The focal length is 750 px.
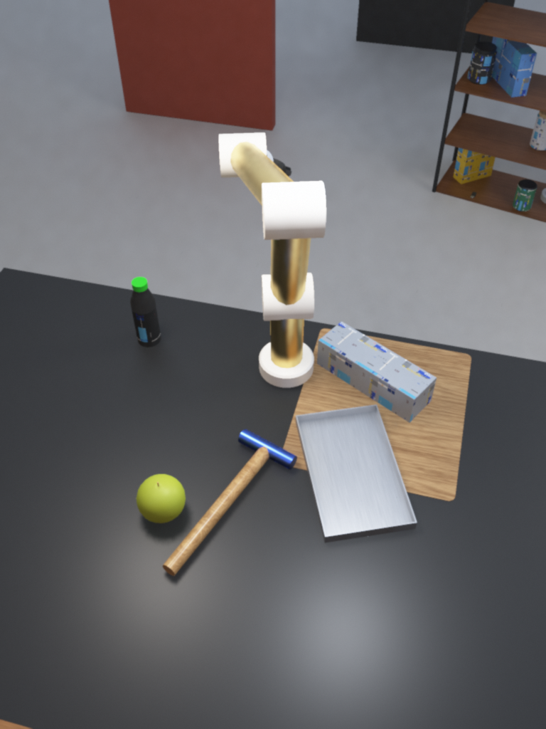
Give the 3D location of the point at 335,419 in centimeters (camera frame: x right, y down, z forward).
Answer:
(11.7, 10.4, 140.6)

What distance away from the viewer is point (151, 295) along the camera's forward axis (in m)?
1.467

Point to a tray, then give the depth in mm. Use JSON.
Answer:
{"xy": [353, 474], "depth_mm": 1322}

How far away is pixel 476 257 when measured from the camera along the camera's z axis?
2865mm

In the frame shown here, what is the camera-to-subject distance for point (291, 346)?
140.9 centimetres

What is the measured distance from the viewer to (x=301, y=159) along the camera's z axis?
3.336 metres

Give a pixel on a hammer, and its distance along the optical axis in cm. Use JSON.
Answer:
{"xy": [229, 495], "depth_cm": 126.8}

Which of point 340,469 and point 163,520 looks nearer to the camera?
point 163,520

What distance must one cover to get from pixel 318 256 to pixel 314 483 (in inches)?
66.31

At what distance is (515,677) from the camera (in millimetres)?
1086

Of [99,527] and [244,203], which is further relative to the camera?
[244,203]

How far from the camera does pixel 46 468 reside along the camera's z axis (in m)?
1.339

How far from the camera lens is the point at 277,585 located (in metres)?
1.185

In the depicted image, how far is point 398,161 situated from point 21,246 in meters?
1.647

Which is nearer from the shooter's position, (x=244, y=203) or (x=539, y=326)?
(x=539, y=326)

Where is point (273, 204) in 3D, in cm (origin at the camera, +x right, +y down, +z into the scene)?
(0.1, -23.0, 107.8)

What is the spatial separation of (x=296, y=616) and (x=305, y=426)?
14.45 inches

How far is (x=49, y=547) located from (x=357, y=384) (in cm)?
63.2

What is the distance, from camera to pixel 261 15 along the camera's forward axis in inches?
122.85
